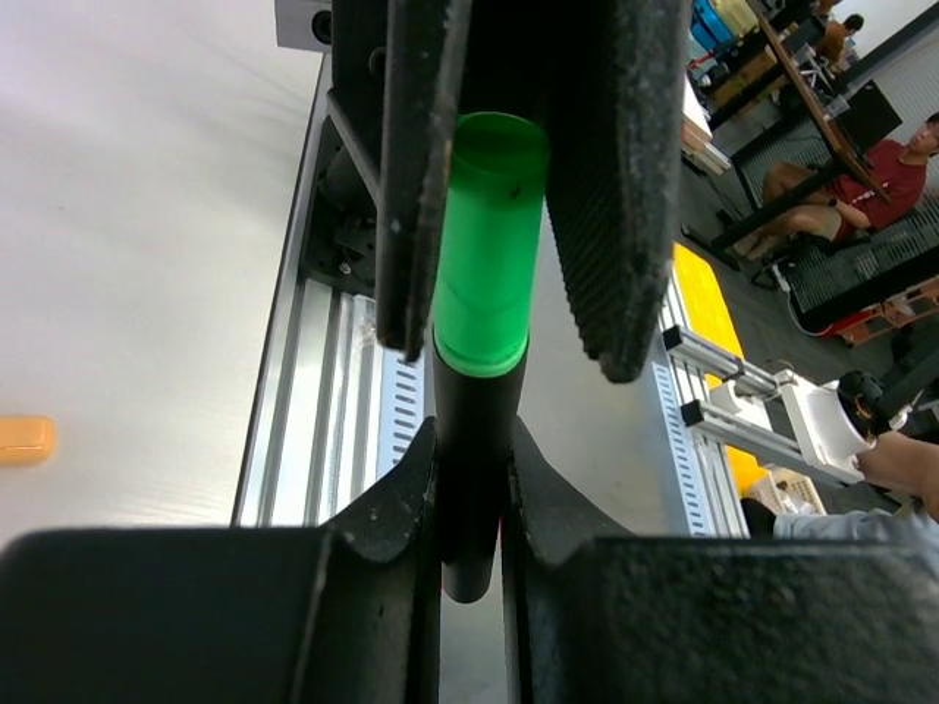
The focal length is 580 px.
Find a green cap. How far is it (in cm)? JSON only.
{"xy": [501, 150], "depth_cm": 7.2}
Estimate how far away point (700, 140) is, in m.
1.11
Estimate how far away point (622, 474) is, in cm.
59.2
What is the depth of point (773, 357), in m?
3.48
